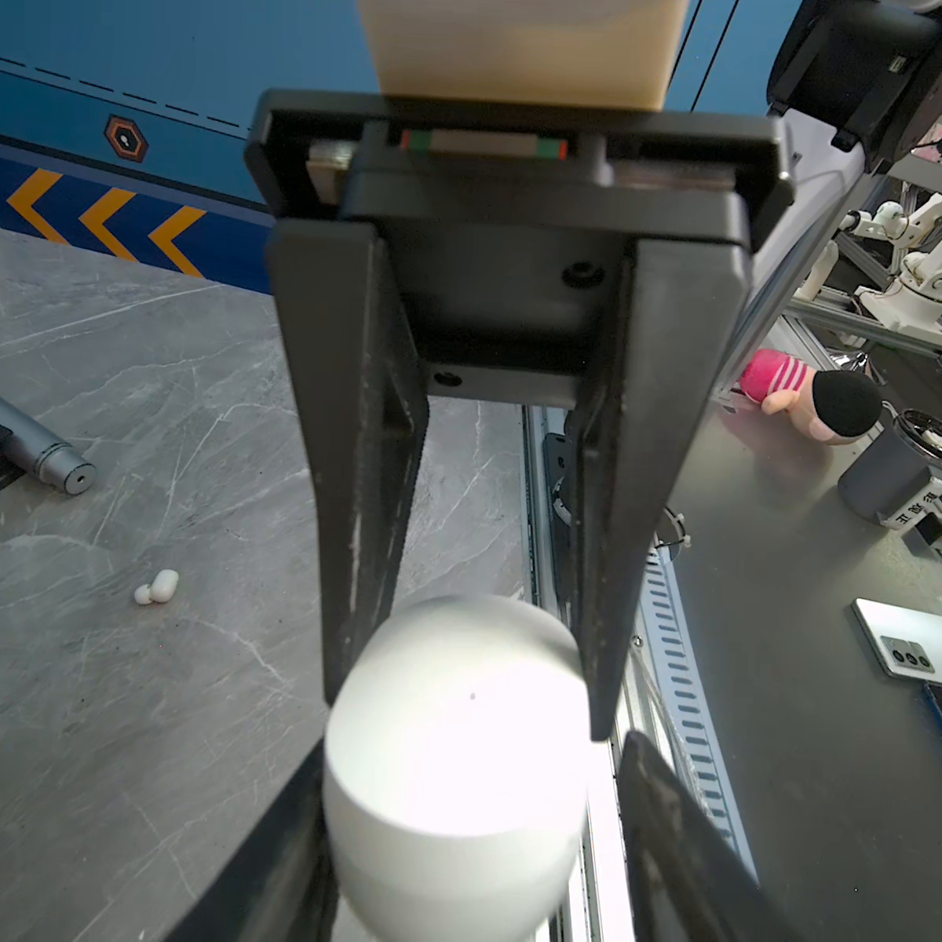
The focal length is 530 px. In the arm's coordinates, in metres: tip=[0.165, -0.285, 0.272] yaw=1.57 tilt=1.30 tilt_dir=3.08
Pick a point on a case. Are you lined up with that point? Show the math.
Case: pixel (458, 759)
Where the gripper would land if it went straight down: (480, 766)
Error right in the image ~ -0.009 m
Error up in the image ~ -0.008 m
Image right, in the arm's axes = (cos(yaw), sin(yaw)) = (cos(1.57), sin(1.57)) = (0.001, 1.000)
Image up, in the arm's axes = (-sin(yaw), cos(yaw)) = (-1.000, 0.001)
Move = error right * image right + error up * image up = -0.009 * (0.001, 1.000) + (-0.008) * (-1.000, 0.001) = (0.008, -0.009) m
New position = tip + move = (0.165, -0.285) + (0.008, -0.009) = (0.173, -0.294) m
Length of the move = sqrt(0.008**2 + (-0.009)**2) = 0.012 m
Lined up (within 0.02 m)? 0.012 < 0.02, so yes
